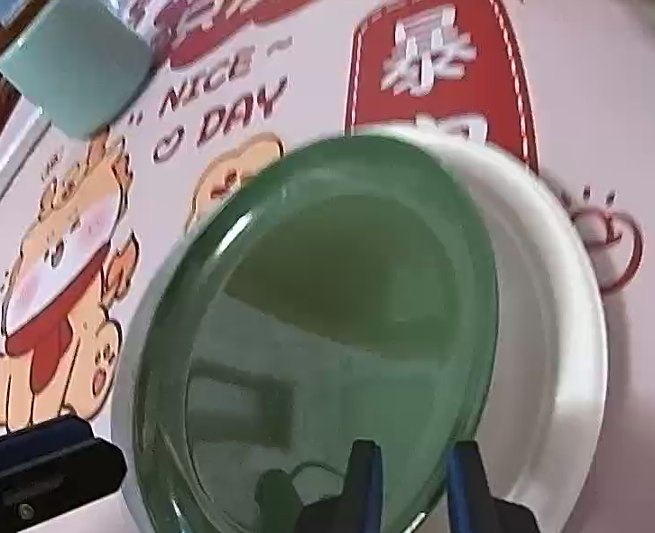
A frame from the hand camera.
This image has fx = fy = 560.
<question>Would you say the spot at pixel (364, 472) lies more than 5 cm from where the camera is?</question>
<answer>yes</answer>
<question>Would you say the spot at pixel (173, 125) lies more than 30 cm from where the camera is?</question>
<answer>yes</answer>
<question>Would you say the spot at pixel (576, 214) lies more than 9.2 cm from where the camera is?</question>
<answer>yes</answer>
